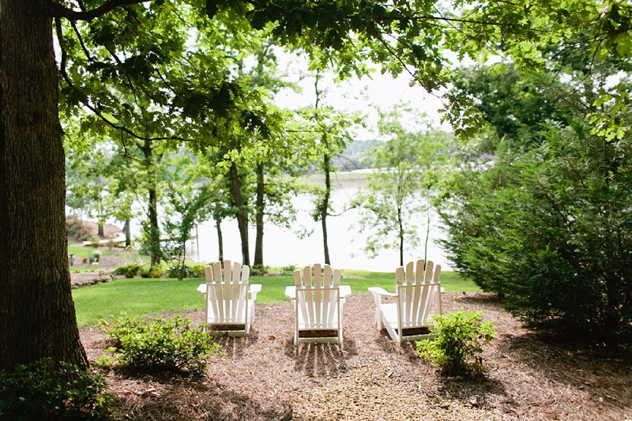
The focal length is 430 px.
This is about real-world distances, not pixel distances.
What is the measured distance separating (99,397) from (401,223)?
17.6 metres

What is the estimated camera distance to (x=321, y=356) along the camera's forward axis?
199 inches

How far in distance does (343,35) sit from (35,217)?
263 cm

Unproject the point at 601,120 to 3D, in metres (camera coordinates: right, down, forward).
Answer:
(2.47, -0.78, 3.74)

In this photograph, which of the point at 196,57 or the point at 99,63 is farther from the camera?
the point at 196,57

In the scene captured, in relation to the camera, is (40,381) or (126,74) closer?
(40,381)

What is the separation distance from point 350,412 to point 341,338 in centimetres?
183

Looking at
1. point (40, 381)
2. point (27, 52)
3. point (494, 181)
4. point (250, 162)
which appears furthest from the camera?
point (494, 181)

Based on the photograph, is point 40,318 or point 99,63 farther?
point 99,63

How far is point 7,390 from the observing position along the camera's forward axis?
261cm

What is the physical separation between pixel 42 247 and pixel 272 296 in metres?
6.17

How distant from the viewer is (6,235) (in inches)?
128

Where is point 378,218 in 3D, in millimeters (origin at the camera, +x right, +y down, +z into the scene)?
(2881, 367, 20141)

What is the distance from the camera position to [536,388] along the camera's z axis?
3.93m

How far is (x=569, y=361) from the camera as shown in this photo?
4520mm

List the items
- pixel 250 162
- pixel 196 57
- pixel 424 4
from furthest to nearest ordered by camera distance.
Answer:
pixel 250 162, pixel 196 57, pixel 424 4

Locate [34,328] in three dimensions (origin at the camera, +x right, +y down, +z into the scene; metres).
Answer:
(-2.08, 0.87, 3.21)

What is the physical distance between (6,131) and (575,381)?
5276mm

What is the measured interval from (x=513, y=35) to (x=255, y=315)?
5.41 m

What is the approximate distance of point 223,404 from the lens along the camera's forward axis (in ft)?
11.4

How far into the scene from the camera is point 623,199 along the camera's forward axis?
4.42m

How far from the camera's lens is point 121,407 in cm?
311

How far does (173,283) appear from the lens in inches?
472
